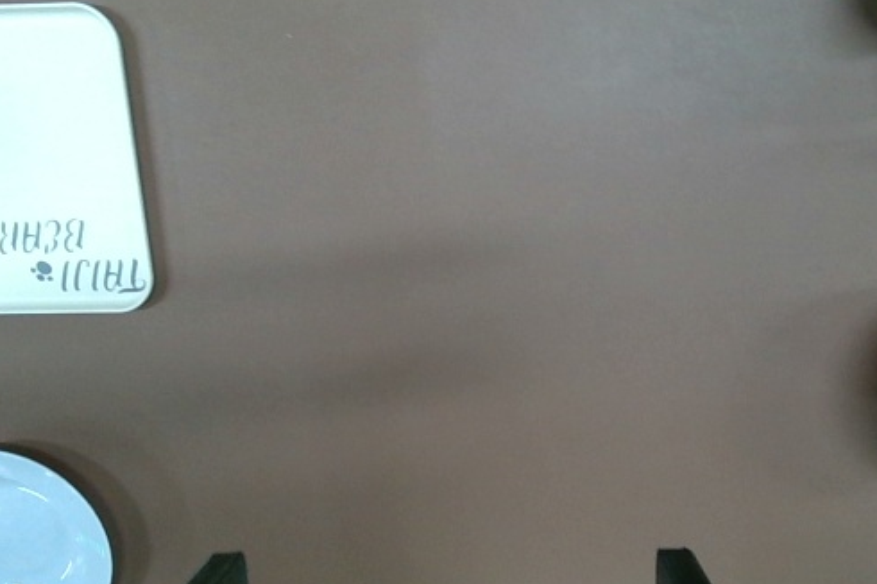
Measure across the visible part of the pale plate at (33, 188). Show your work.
Physical size ~ 27.0 cm
Edge pixels: (33, 6), (37, 312)
Apparent size = sqrt((37 - 33)**2 + (312 - 6)**2) = 306 px
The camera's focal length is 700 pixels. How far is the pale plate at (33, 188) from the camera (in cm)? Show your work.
Depth = focal length * physical size / apparent size = 700 * 27.0 / 306 = 61.8 cm
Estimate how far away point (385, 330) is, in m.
0.640
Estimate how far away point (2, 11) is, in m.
0.584
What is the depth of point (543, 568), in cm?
69.3
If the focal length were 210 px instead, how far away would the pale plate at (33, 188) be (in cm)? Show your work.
Depth = focal length * physical size / apparent size = 210 * 27.0 / 306 = 18.5 cm
